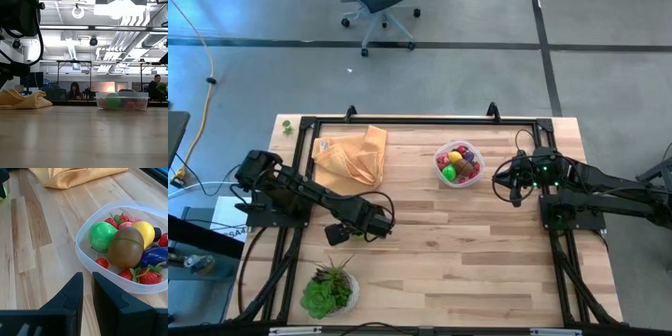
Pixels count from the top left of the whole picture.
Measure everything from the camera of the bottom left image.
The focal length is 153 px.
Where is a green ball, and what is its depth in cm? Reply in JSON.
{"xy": [103, 236], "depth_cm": 26.1}
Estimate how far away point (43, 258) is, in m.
0.313
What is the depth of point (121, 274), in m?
0.232
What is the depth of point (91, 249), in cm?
29.8
